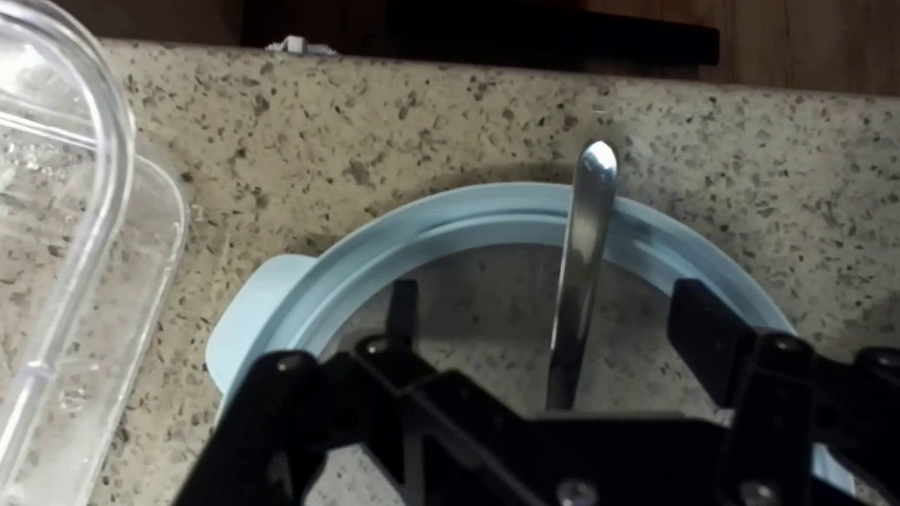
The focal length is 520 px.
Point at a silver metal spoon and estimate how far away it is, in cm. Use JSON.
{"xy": [581, 267], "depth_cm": 15.3}
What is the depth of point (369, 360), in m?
0.113
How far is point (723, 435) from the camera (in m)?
0.091
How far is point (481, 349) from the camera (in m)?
0.162
